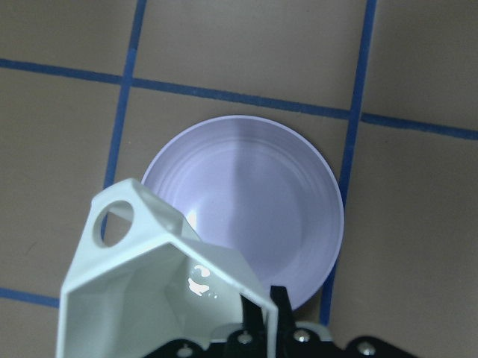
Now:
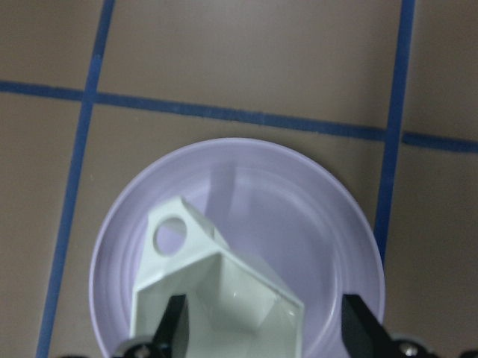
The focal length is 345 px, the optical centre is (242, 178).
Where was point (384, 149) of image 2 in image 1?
[348, 125]
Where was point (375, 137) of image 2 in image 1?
[342, 116]
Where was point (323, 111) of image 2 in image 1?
[304, 96]
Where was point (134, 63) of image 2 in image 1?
[161, 56]
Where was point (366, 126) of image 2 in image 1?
[336, 108]
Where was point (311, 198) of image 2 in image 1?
[294, 159]
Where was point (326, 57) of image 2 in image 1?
[308, 55]
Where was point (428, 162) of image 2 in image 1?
[379, 135]
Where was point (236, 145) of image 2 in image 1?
[241, 120]
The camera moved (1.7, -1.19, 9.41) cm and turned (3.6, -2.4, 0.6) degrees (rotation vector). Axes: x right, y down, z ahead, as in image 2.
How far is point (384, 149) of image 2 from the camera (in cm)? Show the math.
In image 1: (348, 125)
Lens distortion: small
Corrected for the turn = (348, 125) rotated by (-3.6, 2.4, -0.6) degrees = (363, 145)
Disparity in x = 363 - 384 = -21 px
Pixels from centre = 363 - 242 = 121 px
Depth = (focal length · move right - pixels from centre · move ahead) / disparity = (345 · 1.7 - 121 · 9.41) / (-21) = (586.5 - 1138.61) / (-21) = -552.11 / (-21) = 26.3 cm
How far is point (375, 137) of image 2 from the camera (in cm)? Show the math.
In image 1: (342, 116)
Lens distortion: small
Corrected for the turn = (342, 116) rotated by (-3.6, 2.4, -0.6) degrees = (356, 136)
Disparity in x = 356 - 375 = -19 px
Pixels from centre = 356 - 242 = 114 px
Depth = (focal length · move right - pixels from centre · move ahead) / disparity = (345 · 1.7 - 114 · 9.41) / (-19) = (586.5 - 1072.74) / (-19) = -486.24 / (-19) = 25.6 cm
